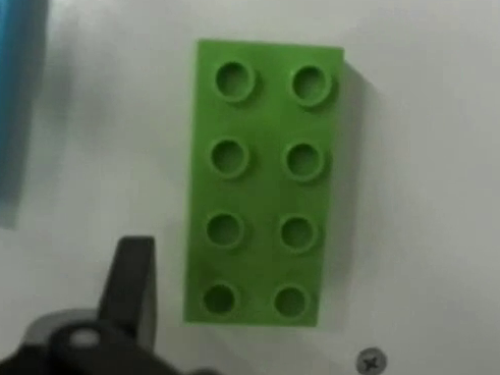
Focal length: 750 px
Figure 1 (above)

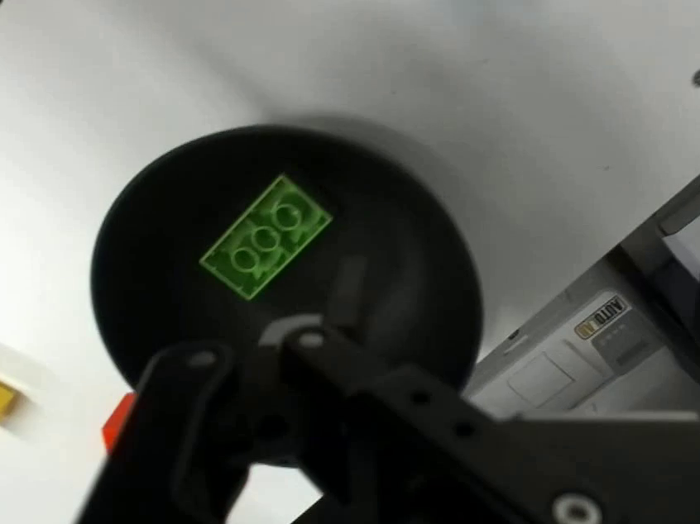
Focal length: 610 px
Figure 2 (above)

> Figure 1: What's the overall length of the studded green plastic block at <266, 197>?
65 mm
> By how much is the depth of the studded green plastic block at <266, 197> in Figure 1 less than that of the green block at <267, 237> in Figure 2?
123 mm
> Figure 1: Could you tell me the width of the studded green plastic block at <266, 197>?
33 mm
